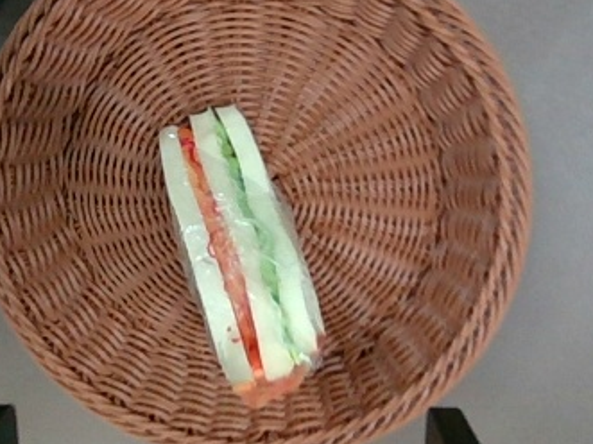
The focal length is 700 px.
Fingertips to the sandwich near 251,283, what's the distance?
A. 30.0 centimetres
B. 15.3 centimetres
B
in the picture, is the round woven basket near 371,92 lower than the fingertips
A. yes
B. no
B
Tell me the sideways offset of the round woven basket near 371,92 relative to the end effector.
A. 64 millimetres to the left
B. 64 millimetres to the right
B
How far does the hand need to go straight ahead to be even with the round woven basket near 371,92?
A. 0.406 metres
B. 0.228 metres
B
